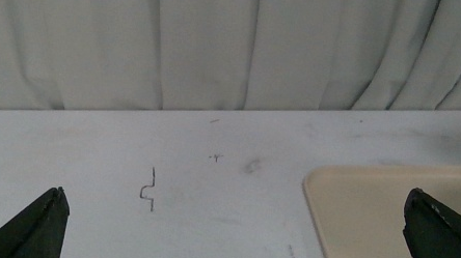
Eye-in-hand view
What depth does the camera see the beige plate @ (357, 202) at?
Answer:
452 millimetres.
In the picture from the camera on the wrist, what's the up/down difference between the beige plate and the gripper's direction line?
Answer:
Down: 250 millimetres.
